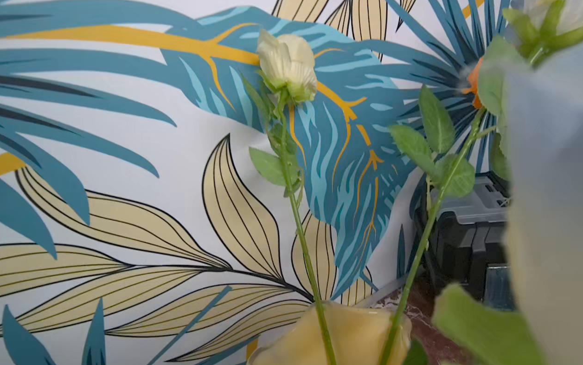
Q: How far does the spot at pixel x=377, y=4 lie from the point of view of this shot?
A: 0.448 m.
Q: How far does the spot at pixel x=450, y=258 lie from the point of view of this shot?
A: 0.407 m.
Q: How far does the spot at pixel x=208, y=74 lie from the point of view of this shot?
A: 0.377 m.
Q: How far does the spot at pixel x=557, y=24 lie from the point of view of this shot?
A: 0.224 m.
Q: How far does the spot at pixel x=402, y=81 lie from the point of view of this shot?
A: 0.502 m.
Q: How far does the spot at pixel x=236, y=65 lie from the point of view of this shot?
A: 0.388 m.
